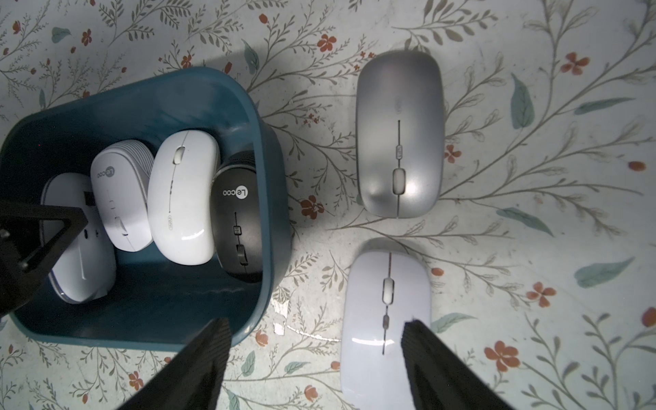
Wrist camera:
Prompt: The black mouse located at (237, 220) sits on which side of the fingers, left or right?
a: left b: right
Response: a

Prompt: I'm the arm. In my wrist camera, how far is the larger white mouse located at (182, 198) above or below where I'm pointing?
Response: 9 mm up

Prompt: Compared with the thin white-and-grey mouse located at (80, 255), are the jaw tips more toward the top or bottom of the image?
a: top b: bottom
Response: b

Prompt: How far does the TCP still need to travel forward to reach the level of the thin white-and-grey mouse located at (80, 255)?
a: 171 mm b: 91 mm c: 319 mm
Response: b

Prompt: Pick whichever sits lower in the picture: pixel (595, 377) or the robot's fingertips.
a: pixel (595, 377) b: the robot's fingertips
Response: a

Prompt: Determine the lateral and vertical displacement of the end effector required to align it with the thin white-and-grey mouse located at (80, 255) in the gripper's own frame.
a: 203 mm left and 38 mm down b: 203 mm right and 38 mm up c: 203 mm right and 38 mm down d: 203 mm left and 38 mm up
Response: a

